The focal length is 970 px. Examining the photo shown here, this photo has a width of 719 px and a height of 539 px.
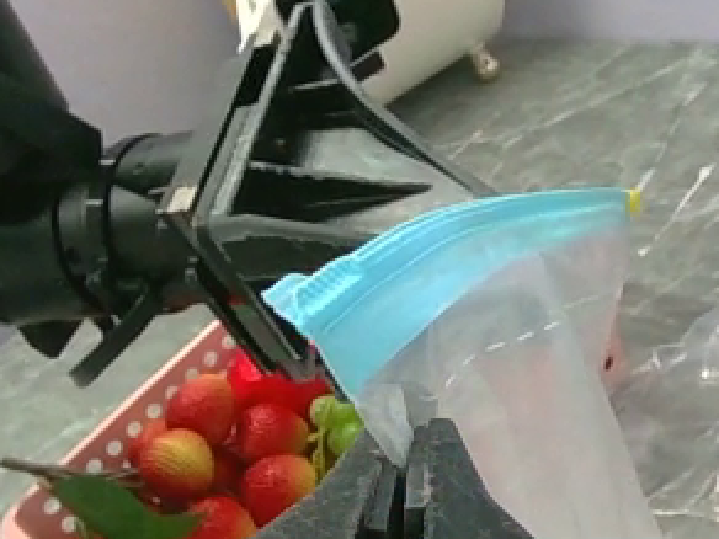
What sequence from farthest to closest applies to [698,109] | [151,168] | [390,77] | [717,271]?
[390,77], [698,109], [717,271], [151,168]

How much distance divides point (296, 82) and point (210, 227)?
54 millimetres

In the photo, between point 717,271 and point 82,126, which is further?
point 717,271

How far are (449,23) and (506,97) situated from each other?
8.1cm

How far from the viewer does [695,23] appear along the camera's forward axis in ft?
2.537

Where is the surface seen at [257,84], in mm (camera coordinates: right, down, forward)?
(-30, -56, 301)

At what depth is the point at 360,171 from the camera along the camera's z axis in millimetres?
242

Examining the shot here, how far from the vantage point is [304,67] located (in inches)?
11.08

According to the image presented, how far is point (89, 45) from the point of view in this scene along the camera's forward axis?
910 mm

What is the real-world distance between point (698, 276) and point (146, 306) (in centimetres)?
36.6

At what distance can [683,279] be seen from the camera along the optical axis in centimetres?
56.6

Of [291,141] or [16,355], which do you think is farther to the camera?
[16,355]

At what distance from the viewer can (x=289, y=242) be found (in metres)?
0.244

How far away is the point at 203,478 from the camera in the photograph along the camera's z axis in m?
0.480

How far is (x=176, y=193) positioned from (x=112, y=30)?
70.5 centimetres

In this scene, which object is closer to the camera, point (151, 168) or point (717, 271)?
point (151, 168)

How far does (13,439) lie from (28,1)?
0.380 meters

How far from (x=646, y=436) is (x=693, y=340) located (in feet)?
0.227

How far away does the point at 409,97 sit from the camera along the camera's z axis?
914 millimetres

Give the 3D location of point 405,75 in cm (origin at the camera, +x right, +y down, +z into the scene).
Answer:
(3.9, -16.3, 82.2)

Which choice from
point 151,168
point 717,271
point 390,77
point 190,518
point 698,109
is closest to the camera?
point 151,168

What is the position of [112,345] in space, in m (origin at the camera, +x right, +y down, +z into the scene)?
(-0.081, 0.026, 0.328)

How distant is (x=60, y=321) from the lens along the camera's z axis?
0.345m
